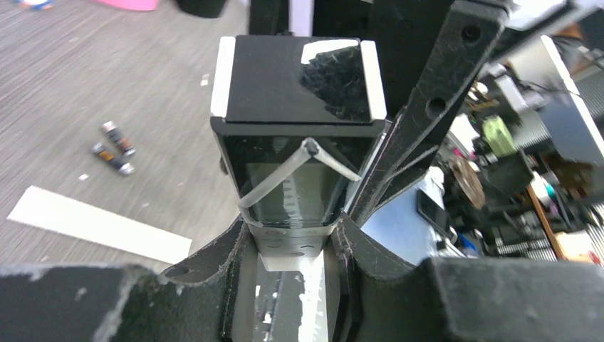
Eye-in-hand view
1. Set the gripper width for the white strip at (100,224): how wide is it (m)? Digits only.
0.031
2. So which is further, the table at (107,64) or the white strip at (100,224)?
table
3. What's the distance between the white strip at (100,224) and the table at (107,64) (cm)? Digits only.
20.1
